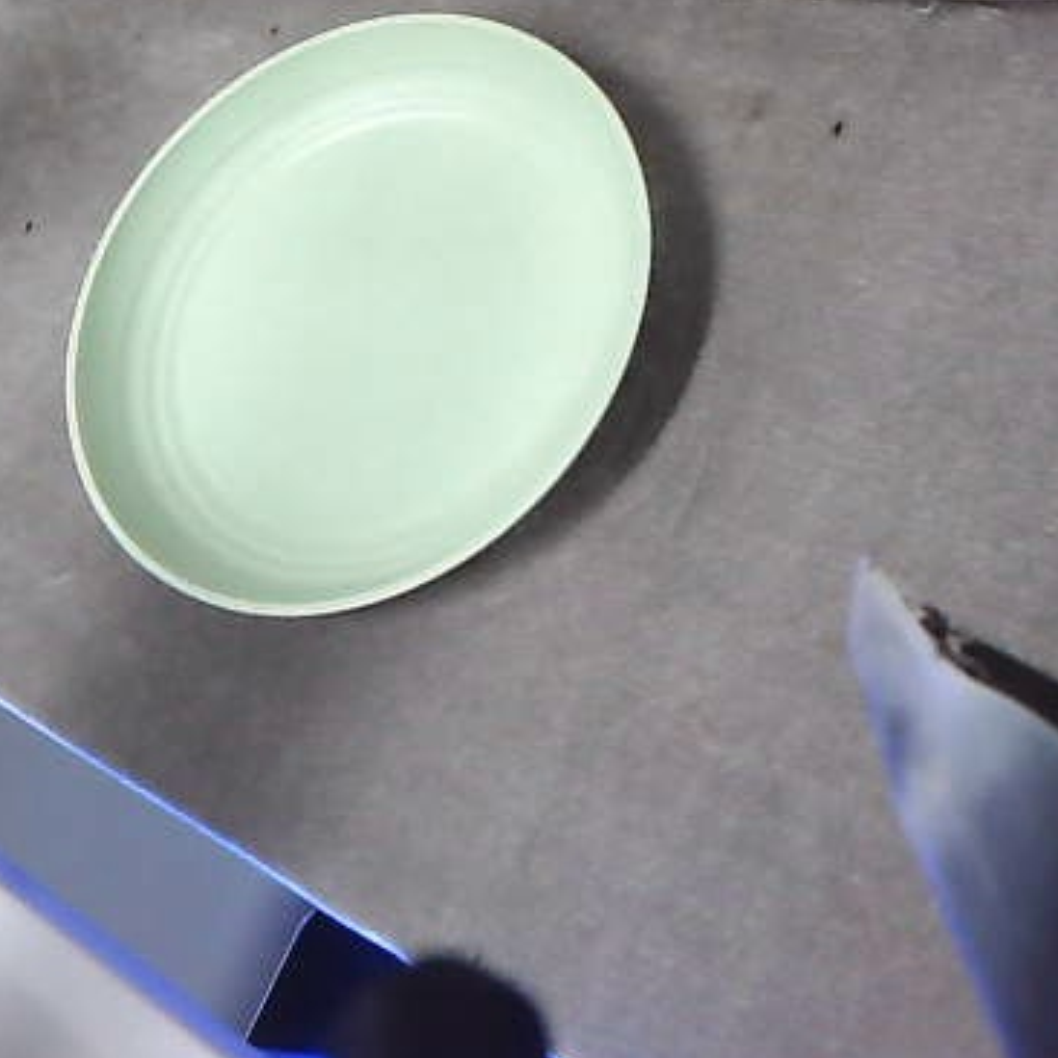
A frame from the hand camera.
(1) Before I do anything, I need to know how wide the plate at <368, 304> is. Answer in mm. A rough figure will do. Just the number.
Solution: 196
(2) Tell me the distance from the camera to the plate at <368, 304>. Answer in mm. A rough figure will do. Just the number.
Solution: 410
